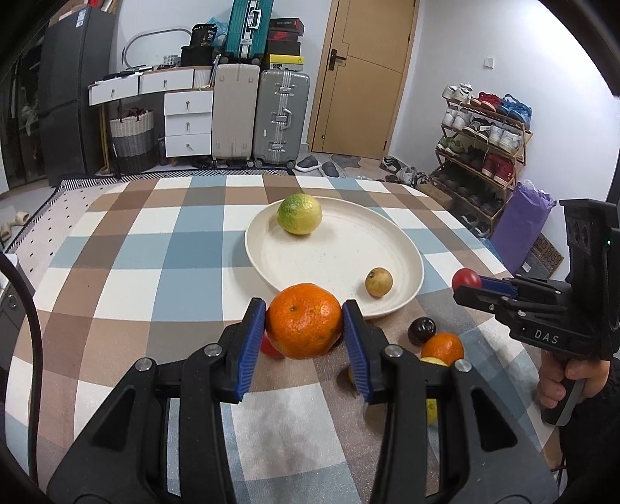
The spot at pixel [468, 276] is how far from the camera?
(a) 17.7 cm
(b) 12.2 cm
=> a
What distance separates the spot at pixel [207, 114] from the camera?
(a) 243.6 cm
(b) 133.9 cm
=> b
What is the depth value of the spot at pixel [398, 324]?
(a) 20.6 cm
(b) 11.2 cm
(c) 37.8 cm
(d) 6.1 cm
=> a
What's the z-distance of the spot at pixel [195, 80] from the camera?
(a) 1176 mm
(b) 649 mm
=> a
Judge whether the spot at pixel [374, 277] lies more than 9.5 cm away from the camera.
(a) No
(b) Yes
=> b
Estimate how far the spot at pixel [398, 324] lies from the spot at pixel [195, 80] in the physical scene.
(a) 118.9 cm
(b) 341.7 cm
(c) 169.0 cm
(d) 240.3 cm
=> c
